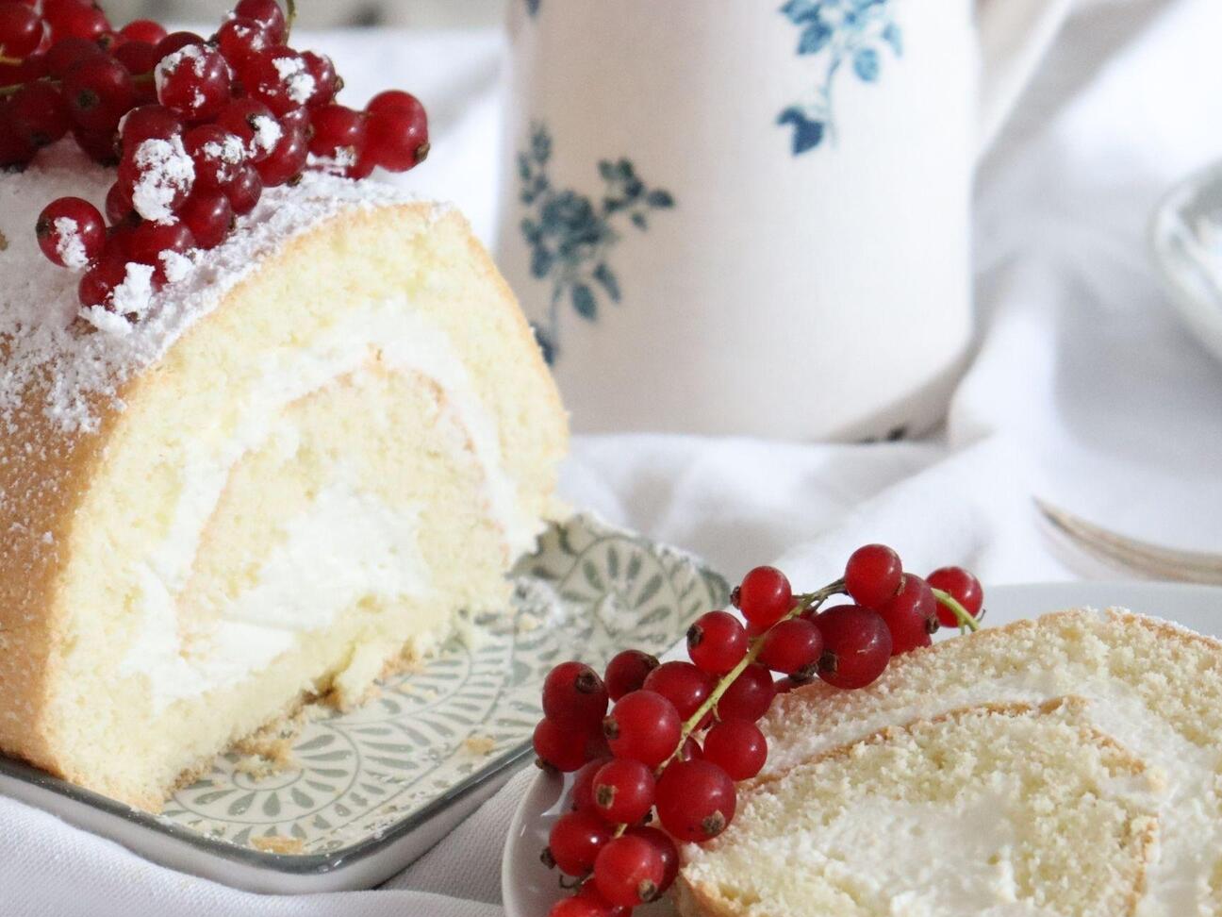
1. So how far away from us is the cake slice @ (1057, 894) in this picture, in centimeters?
Estimated at 35.5 centimeters.
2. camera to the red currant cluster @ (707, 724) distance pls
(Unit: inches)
It's roughly 15.1 inches from the lens.
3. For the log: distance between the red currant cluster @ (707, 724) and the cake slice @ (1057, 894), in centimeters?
Roughly 5.7 centimeters in a straight line.
